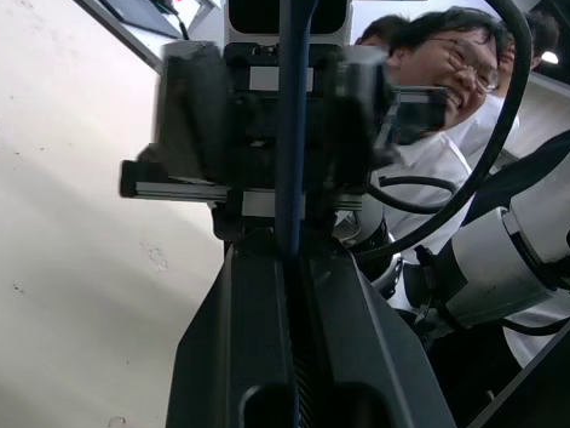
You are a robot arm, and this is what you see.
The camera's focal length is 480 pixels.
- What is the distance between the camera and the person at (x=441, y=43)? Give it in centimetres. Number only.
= 91.8
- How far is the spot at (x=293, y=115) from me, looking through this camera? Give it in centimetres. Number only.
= 7.2
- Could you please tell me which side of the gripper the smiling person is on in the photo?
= The smiling person is to the right of the gripper.
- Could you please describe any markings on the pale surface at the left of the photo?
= Small dark specks and faint reddish marks
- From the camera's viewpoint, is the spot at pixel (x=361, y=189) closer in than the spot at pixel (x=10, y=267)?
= Yes
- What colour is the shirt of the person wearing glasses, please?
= White
